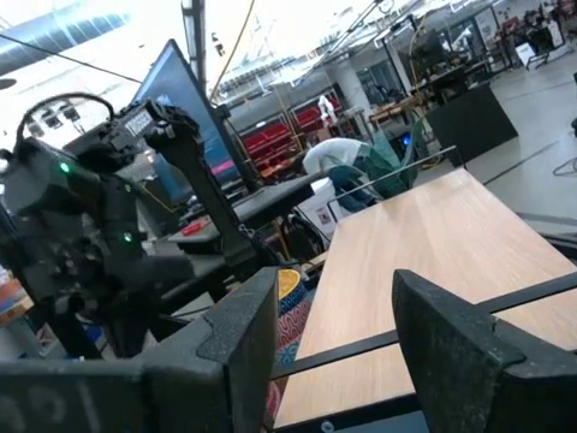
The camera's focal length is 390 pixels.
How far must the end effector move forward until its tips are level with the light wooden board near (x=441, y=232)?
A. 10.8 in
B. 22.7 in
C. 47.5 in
A
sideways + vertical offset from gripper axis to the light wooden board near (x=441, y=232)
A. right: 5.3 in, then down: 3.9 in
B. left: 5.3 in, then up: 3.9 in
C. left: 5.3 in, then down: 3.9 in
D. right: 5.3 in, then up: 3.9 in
A
